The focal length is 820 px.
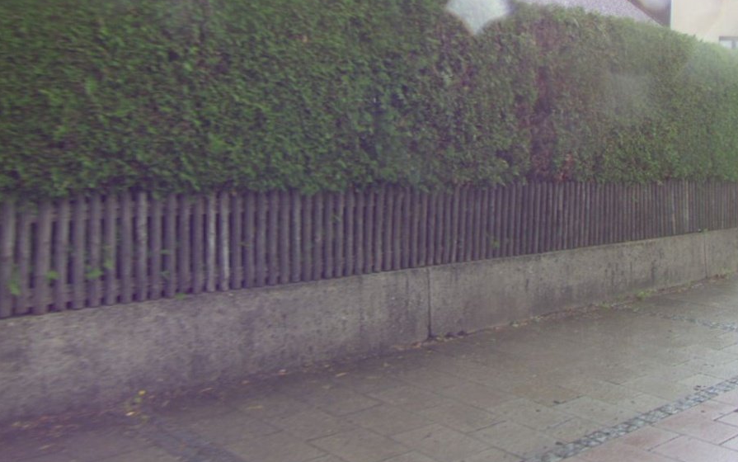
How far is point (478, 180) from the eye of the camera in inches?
245

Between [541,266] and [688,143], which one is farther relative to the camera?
[688,143]

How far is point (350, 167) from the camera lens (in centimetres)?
529

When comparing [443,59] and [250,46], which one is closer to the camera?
[250,46]

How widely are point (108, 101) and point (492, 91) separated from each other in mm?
3166

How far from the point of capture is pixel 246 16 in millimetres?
4561

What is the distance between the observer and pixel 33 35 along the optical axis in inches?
146

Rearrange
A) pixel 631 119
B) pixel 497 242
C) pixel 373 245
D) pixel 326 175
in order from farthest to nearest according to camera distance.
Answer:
pixel 631 119
pixel 497 242
pixel 373 245
pixel 326 175

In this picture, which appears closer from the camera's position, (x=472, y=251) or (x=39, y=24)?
(x=39, y=24)

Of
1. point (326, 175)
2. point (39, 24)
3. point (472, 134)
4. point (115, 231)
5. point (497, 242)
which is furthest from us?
point (497, 242)

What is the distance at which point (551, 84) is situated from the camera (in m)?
6.83

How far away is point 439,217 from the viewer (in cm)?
605

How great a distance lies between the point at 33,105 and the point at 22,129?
0.12 metres

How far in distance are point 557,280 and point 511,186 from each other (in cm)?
102

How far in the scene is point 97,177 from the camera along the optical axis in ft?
13.4

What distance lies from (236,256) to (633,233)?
4.70 meters

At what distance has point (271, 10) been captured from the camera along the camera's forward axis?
15.4 feet

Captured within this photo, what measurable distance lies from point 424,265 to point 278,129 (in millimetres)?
1596

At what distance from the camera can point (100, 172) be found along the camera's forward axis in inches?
160

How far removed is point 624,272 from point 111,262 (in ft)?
17.3

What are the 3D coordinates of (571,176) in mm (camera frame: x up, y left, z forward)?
(469, -1753, 7260)

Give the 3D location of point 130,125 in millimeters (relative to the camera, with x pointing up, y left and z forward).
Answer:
(517, 1227, 4110)

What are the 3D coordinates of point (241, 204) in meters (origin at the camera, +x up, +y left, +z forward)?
(0.15, 0.75, 4.77)
